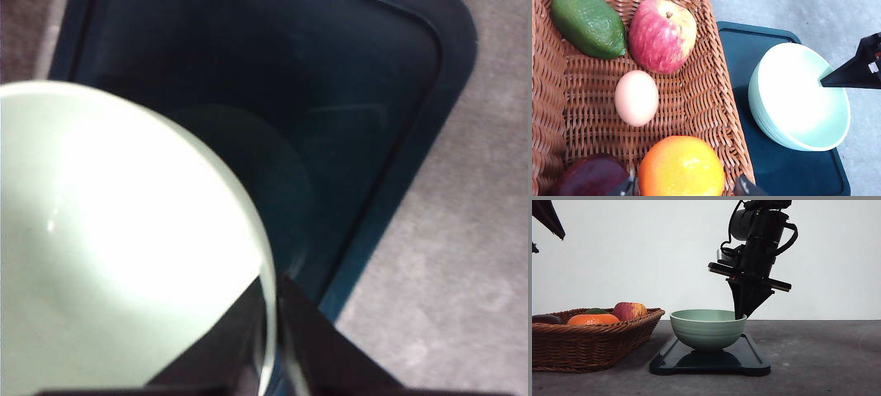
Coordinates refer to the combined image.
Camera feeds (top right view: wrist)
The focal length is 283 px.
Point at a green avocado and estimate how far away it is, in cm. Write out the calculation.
Location: (588, 20)
Edges: (572, 43), (606, 3)
Size in the image = sqrt((606 - 572)^2 + (43 - 3)^2) = 52 px
True size ≈ 5.5 cm
Depth = focal length * true size / size in the image = 283 * 5.5 / 52 = 29.9 cm
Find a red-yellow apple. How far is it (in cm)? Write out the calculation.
Location: (663, 33)
Edges: (645, 68), (677, 4)
Size in the image = sqrt((677 - 645)^2 + (68 - 4)^2) = 72 px
True size ≈ 7.6 cm
Depth = focal length * true size / size in the image = 283 * 7.6 / 72 = 29.9 cm
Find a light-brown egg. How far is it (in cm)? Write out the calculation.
Location: (636, 98)
Edges: (636, 70), (636, 126)
Size in the image = 126 - 70 = 56 px
True size ≈ 5.8 cm
Depth = focal length * true size / size in the image = 283 * 5.8 / 56 = 29.3 cm
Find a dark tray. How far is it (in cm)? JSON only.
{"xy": [794, 180], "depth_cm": 35.8}
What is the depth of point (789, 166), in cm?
36.6
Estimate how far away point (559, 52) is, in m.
0.29
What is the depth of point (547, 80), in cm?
25.8
